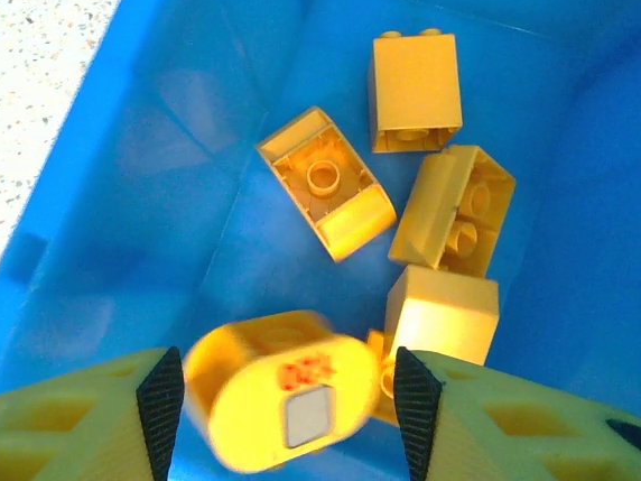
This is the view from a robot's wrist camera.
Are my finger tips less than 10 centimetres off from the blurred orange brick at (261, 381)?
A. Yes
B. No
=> A
